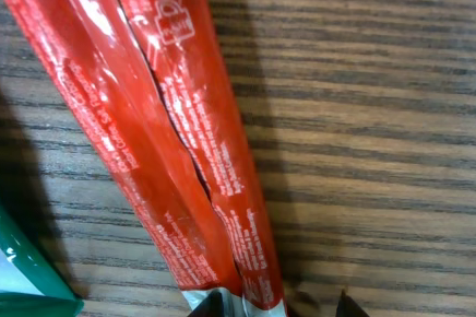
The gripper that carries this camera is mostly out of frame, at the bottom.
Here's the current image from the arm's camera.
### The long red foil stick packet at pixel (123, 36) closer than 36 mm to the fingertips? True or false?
false

